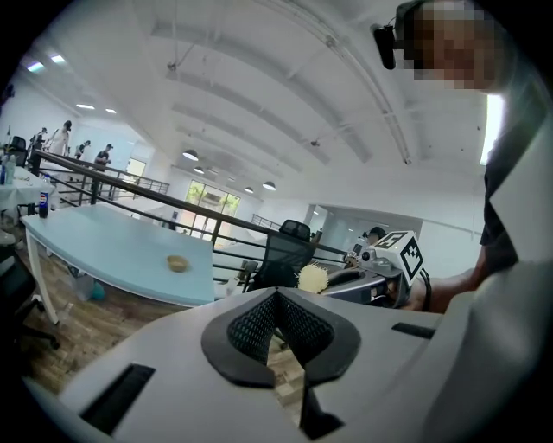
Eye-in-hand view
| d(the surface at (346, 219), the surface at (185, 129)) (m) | 8.02 |
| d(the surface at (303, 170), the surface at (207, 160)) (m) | 5.34 |
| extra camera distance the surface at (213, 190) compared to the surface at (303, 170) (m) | 1.55 |
